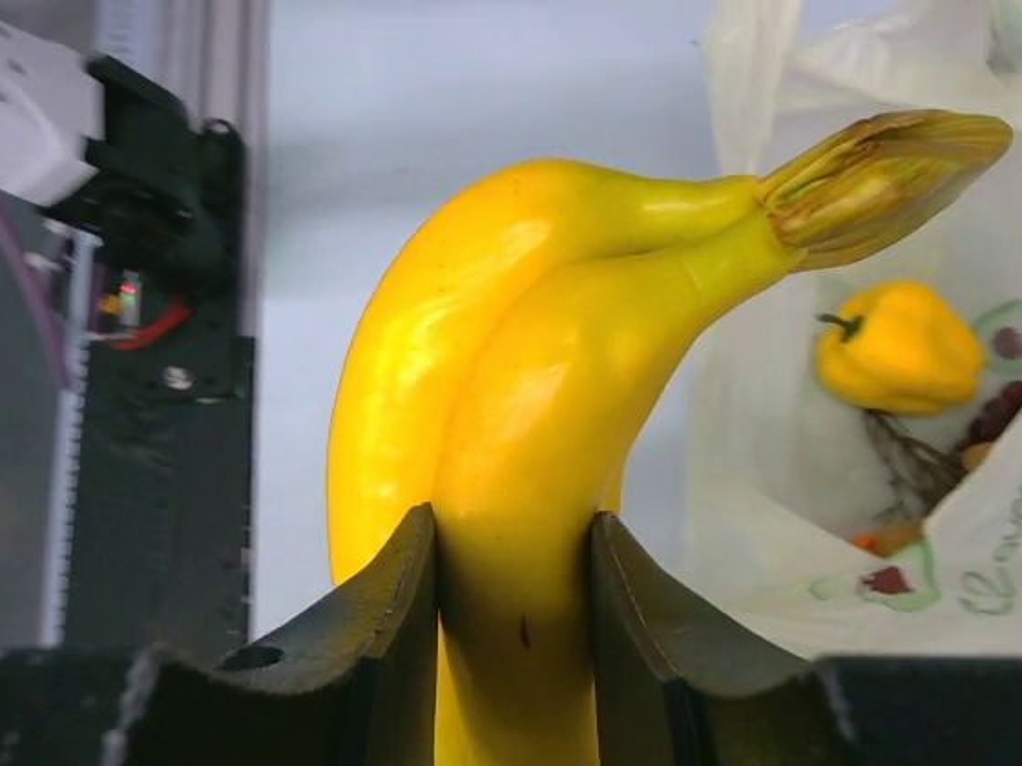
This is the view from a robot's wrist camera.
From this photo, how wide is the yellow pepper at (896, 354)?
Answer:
I'd put it at 97 mm.
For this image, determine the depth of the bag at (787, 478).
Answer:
It's 456 mm away.
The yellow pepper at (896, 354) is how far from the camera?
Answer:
Estimated at 428 mm.
